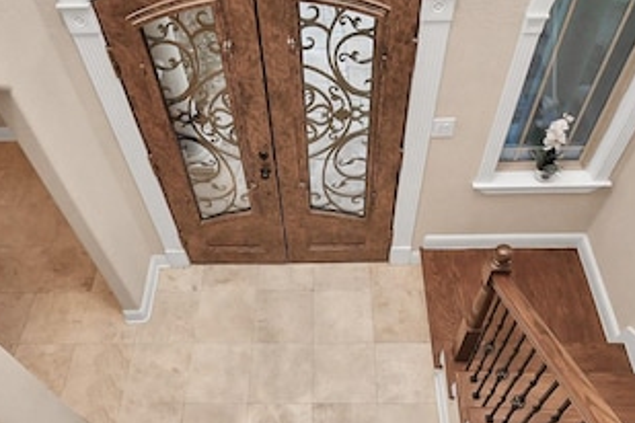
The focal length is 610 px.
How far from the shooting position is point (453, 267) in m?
4.53

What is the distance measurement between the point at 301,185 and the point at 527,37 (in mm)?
1629

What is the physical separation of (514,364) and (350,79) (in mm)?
1820

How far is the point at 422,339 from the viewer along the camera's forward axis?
165 inches

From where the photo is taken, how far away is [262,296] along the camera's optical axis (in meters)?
4.46

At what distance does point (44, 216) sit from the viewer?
16.4ft

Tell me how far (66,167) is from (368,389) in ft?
7.60

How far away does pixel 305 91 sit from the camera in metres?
3.44

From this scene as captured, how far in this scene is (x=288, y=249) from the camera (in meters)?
4.51

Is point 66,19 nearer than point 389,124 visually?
Yes

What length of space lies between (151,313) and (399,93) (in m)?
2.39

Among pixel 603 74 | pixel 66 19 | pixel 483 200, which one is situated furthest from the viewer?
pixel 483 200

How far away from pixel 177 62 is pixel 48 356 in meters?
2.31

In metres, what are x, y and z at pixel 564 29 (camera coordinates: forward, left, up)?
(3.31, -1.31, 0.97)

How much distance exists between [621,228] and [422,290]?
1.37m

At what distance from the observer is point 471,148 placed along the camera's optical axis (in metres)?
3.79

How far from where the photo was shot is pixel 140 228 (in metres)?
4.26

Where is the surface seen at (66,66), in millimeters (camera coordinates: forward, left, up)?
(3225, 1347, 775)

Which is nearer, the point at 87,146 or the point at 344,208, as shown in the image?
the point at 87,146

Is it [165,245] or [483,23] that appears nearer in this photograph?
[483,23]

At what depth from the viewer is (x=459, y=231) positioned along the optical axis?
177 inches

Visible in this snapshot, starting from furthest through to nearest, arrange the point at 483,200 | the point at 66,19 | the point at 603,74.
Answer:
1. the point at 483,200
2. the point at 603,74
3. the point at 66,19

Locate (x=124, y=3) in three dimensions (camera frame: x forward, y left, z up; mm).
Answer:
(2961, 950, 1020)
